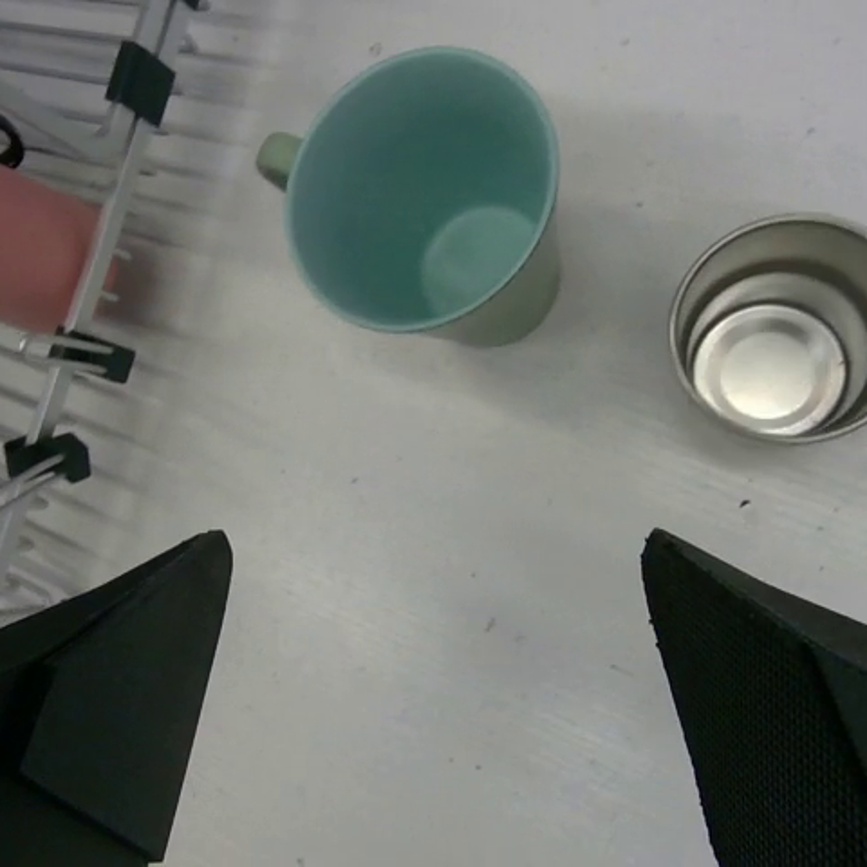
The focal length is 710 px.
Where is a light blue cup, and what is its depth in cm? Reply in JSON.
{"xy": [418, 181], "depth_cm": 31.8}
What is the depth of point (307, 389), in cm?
38.8
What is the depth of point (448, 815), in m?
0.340
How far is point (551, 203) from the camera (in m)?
0.238
